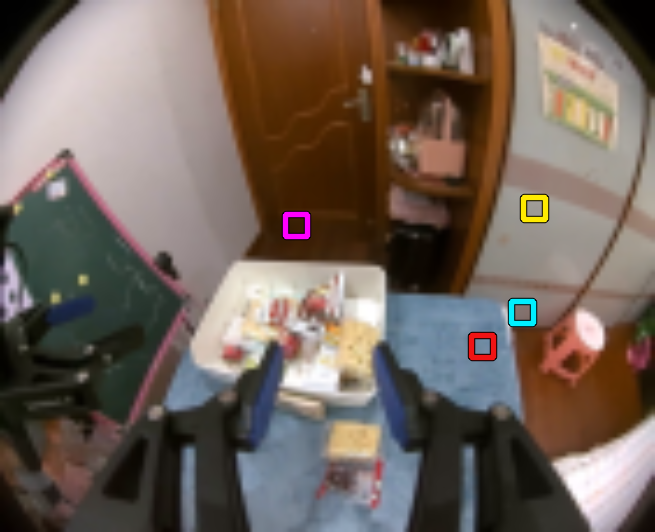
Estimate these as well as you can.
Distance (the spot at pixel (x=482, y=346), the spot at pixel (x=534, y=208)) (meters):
0.63
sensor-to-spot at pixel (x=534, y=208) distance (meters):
0.64
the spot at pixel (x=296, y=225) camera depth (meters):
1.75
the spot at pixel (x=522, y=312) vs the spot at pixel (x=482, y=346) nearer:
spot at pixel (x=482, y=346)
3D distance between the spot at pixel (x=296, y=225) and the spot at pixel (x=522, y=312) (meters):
1.56
